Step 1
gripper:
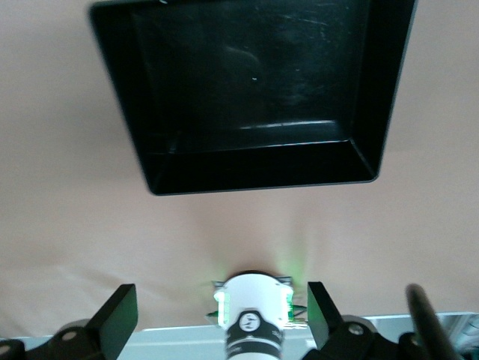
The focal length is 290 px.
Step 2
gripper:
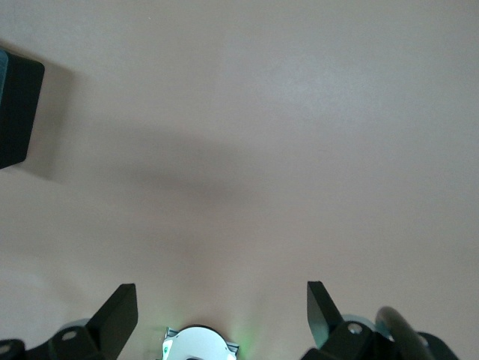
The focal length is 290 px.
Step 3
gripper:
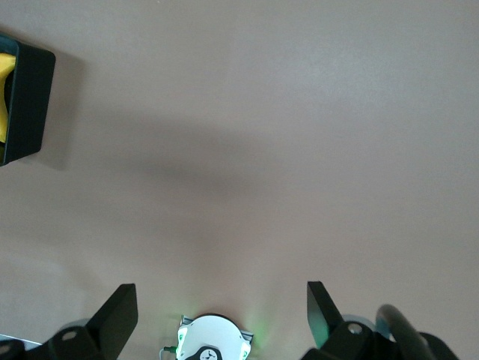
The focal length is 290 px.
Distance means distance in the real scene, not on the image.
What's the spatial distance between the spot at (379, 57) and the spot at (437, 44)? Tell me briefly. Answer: Close to 0.097 m.
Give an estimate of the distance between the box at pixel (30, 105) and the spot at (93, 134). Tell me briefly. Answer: The distance is about 0.122 m.
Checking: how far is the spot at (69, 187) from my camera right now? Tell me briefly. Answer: 0.670 m or so.
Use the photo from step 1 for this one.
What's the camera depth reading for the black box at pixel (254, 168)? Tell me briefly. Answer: Looks like 0.438 m.
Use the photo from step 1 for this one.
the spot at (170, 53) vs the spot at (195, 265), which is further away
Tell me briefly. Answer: I'd go with the spot at (195, 265).
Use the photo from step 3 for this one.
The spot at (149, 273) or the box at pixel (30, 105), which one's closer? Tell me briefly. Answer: That would be the box at pixel (30, 105).
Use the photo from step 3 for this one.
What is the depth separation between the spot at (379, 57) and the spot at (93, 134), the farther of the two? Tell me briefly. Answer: Something like 0.107 m.
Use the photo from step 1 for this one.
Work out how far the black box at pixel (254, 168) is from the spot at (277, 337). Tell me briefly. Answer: About 0.368 m, straight-line.
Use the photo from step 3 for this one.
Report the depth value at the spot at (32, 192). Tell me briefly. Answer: Somewhere near 0.685 m.
